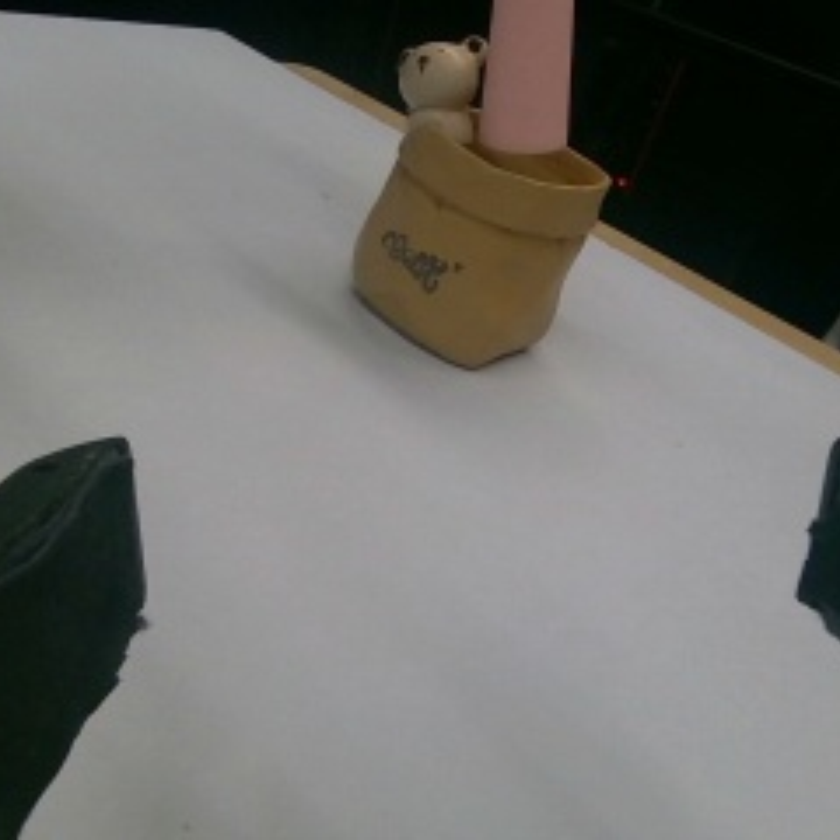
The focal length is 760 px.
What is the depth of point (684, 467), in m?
0.282
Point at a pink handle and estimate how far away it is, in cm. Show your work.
Position in the image: (530, 71)
Endpoints: (485, 74), (569, 78)
Size in the image = √((569 − 485)² + (78 − 74)²) = 84 px
Real size ≈ 2.9 cm
Distance from the camera = focal length × real size ÷ size in the image = 760 × 2.9 ÷ 84 = 26.2 cm
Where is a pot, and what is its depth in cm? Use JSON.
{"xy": [477, 246], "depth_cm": 26.8}
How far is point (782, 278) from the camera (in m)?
1.617
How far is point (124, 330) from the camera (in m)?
0.256
